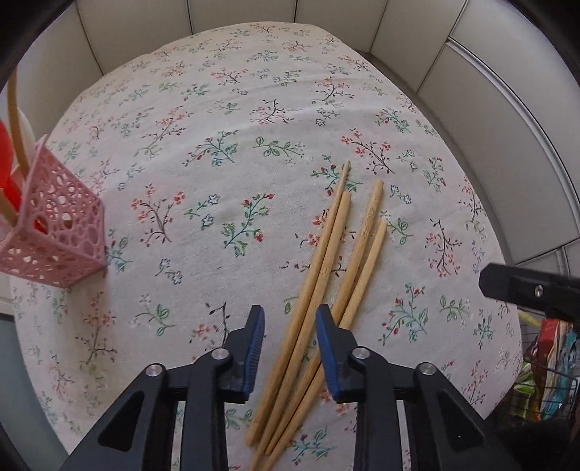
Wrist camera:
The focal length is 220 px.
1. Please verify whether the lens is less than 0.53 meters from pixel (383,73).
No.
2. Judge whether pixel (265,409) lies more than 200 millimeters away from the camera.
No.
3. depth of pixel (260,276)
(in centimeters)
Roughly 15.2 centimeters.
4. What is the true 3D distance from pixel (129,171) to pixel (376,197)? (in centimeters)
Roughly 23.2 centimeters.
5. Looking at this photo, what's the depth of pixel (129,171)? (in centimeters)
Roughly 16.5 centimeters.
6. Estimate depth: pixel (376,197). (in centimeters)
Roughly 17.3 centimeters.
